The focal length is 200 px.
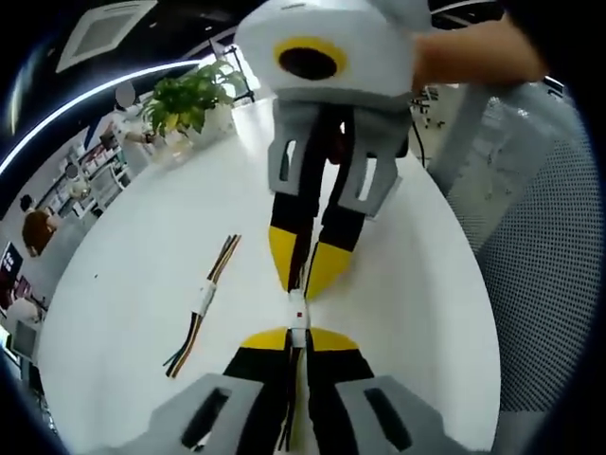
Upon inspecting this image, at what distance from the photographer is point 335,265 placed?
0.118m

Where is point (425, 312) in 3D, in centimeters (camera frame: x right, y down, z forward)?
(8.8, 5.3, 11.2)

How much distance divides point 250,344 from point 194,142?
69.4 cm

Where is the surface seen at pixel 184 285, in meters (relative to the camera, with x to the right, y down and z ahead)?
(-0.122, 0.053, 0.180)

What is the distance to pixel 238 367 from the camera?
62 millimetres

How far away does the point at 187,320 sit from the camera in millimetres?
150

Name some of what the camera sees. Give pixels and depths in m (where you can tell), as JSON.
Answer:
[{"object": "potted plant", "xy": [185, 100], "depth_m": 0.438}, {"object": "mesh chair", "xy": [540, 246]}, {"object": "white round table", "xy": [133, 246], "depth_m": 0.273}, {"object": "mating connector", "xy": [297, 308], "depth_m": 0.134}]

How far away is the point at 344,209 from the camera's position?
0.357 ft

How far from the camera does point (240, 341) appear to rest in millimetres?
130

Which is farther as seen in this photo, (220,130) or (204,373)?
(220,130)

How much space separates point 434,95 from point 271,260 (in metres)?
4.118

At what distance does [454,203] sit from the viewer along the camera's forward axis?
0.626 feet

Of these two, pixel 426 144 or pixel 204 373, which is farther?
pixel 426 144

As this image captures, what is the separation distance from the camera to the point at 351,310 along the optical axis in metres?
0.130

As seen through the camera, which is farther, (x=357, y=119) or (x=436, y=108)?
(x=436, y=108)

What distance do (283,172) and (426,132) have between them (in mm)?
3233

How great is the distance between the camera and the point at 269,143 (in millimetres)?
416

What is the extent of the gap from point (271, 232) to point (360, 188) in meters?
0.062
